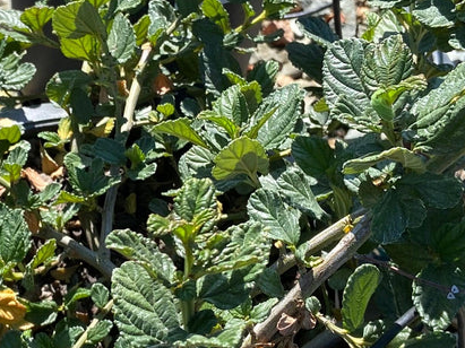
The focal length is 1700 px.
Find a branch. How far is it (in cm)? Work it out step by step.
Position in the image: (125, 130)
Opposite edges: (100, 259), (145, 44)
Size in the image = √((145 − 100)² + (259 − 44)²) = 220 px
Physical size ≈ 16.1 cm
Depth = focal length × physical size ÷ size in the image = 1700 × 16.1 ÷ 220 = 124.4 cm
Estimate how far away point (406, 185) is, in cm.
99.8
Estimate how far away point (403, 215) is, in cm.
99.7
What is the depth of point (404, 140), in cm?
98.5
